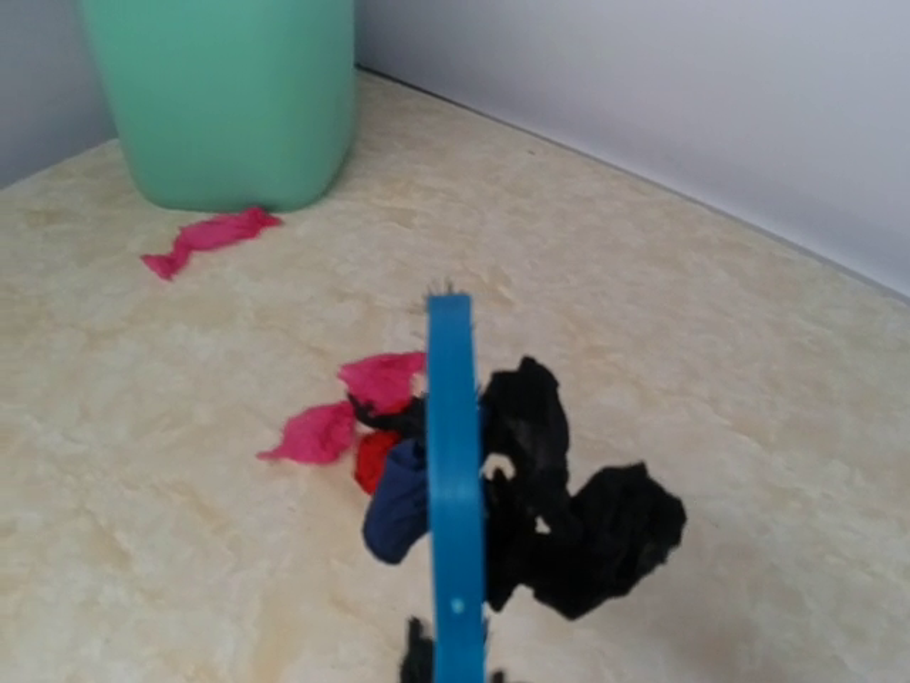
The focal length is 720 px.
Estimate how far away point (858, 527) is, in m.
0.366
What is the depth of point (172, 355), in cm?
46.2
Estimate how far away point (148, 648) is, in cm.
31.4
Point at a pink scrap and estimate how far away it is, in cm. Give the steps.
Location: (229, 228)
Edges: (148, 267), (263, 210)
Size in the image = √((263 − 148)² + (267 − 210)²) = 128 px
Physical size ≈ 10.2 cm
Depth = focal length × physical size / size in the image = 720 × 10.2 / 128 = 57.4 cm
